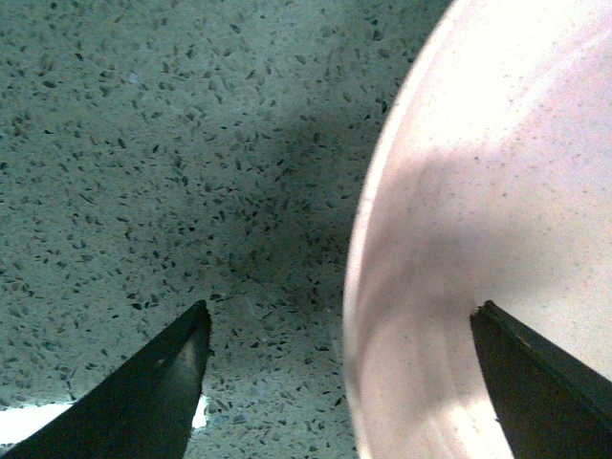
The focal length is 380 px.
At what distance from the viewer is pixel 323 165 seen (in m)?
0.104

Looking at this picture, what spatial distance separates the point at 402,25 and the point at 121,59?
75 millimetres

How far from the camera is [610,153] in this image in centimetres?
10.2

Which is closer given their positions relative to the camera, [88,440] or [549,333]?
[88,440]

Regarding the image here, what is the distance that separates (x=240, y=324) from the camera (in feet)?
0.354

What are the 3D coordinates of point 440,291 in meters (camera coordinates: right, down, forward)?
(0.037, 0.015, 0.104)

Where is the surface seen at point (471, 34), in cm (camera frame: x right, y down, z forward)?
(3.9, -4.7, 8.9)

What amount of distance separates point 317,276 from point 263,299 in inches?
0.65

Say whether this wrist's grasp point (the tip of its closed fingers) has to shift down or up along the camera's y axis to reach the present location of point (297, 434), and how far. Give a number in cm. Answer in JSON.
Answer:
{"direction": "down", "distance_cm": 3.7}

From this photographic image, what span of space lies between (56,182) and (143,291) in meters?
0.038

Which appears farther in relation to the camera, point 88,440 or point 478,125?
point 478,125

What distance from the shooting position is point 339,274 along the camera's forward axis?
0.349 feet

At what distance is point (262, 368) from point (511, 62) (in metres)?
0.107

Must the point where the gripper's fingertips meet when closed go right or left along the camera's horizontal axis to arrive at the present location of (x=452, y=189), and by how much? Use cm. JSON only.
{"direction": "right", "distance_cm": 3.1}

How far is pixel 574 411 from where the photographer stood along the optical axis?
65 millimetres

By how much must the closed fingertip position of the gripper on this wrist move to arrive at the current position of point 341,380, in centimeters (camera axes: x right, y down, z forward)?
(0.1, 2.0, 0.7)

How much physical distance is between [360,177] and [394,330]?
0.043m

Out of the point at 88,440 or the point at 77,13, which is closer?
the point at 88,440

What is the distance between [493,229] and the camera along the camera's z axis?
104mm

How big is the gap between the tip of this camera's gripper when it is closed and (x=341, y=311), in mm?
6

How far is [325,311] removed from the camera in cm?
10.7

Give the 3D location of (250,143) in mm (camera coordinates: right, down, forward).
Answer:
(-15, -25, 103)

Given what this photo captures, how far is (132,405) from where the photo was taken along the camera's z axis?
6.4 centimetres

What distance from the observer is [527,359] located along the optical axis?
3.01 inches
